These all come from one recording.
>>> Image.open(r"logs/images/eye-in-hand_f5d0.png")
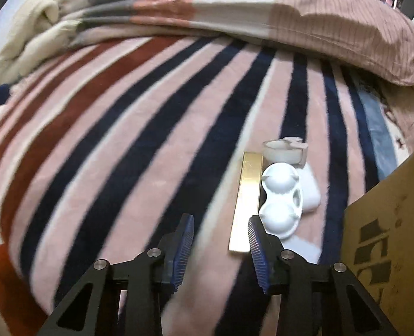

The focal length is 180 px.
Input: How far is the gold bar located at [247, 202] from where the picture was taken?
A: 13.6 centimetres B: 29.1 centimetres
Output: A
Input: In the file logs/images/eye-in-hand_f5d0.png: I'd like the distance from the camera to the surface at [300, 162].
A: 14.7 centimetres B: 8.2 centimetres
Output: A
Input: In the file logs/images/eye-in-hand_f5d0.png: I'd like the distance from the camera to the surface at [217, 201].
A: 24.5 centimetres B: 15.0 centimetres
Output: B
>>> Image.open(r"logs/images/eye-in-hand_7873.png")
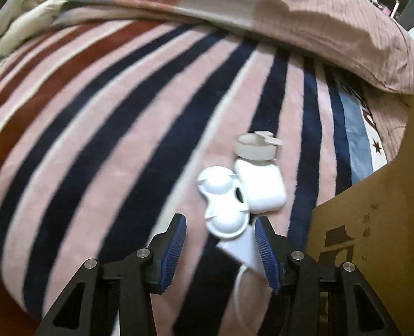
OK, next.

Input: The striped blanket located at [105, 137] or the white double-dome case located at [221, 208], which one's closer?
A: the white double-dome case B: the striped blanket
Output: A
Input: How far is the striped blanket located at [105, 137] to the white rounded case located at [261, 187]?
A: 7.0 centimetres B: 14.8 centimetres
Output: B
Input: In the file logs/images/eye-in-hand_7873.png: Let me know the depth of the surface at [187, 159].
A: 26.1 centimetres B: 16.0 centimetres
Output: B
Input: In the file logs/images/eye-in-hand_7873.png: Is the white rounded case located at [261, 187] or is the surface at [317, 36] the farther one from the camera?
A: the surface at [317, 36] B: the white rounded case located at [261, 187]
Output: A
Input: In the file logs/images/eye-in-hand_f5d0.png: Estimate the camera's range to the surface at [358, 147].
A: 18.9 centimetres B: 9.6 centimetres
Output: A
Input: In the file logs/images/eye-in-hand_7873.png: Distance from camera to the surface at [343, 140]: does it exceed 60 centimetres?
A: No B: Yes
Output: A
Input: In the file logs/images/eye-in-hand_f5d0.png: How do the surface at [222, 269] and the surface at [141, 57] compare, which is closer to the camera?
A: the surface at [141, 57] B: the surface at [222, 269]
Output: B
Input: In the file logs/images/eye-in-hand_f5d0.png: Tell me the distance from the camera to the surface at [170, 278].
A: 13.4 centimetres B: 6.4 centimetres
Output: B
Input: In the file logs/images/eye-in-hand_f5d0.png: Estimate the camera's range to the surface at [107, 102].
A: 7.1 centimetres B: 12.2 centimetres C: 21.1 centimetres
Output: C
